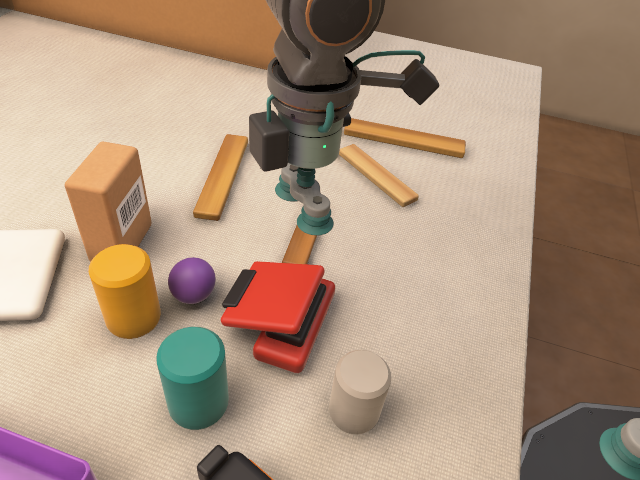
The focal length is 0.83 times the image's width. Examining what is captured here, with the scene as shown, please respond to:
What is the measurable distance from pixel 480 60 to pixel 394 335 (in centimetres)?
80.2

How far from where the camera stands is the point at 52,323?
23.95 inches

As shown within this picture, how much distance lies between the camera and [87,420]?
53.1 cm

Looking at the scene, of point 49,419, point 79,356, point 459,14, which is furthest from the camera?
point 459,14

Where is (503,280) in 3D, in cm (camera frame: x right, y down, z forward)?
(24.6, 5.4, 71.3)

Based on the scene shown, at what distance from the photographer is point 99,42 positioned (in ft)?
3.624

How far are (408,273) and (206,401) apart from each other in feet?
1.065

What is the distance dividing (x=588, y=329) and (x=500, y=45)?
4.450 feet

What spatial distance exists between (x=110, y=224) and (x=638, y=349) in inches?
60.45

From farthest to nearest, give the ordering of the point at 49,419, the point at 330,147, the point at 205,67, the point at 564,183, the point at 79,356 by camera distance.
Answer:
the point at 564,183, the point at 205,67, the point at 79,356, the point at 49,419, the point at 330,147

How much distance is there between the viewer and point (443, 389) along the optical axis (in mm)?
588

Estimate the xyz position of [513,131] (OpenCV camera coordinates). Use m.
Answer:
(0.358, -0.201, 0.985)

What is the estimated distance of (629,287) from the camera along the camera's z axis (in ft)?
5.672

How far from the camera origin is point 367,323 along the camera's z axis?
644 millimetres

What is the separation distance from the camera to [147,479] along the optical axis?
0.495 m

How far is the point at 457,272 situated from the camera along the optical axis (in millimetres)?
717

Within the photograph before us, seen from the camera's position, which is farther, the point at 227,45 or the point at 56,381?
the point at 227,45

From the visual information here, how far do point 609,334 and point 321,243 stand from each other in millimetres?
1238

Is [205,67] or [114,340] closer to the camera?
[114,340]

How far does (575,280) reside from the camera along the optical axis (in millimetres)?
1732

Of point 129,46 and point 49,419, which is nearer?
point 49,419

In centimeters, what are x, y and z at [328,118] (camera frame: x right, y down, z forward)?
(0.6, -8.7, 38.1)

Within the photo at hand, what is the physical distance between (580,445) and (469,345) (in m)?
0.606
